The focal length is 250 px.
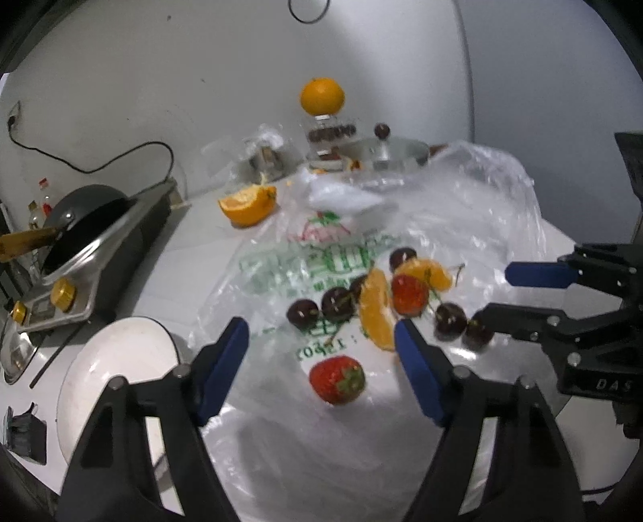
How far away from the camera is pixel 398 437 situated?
0.117 m

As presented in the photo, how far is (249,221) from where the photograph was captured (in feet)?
1.175

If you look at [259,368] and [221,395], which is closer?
[221,395]

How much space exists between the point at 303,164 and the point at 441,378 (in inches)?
24.60

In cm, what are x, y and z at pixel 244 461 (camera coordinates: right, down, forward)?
(-4.8, 13.0, 11.2)

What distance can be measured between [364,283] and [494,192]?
0.160 m

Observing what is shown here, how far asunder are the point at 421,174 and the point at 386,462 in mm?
230

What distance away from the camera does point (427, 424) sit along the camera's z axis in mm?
119

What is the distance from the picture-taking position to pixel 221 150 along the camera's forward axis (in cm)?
55.0

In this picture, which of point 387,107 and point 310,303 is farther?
point 387,107

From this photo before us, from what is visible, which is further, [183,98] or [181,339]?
[183,98]

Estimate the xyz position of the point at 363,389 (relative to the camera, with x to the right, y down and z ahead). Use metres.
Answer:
(0.028, 0.084, 0.141)

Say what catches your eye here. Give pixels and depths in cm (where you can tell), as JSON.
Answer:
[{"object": "white bowl", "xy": [127, 349], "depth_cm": 18.5}, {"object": "flattened clear plastic bag", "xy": [461, 224]}, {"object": "lidded steel pot", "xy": [386, 149], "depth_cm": 37.4}, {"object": "whole orange", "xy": [323, 96], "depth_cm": 41.5}, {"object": "dark wok", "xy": [79, 224]}, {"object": "lone strawberry", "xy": [337, 379], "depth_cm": 13.2}]

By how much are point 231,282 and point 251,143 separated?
371mm

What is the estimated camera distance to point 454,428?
44 mm

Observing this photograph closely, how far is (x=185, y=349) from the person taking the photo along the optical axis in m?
0.194

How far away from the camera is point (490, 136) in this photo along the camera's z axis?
1.434 ft

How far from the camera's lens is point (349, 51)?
47.8 centimetres
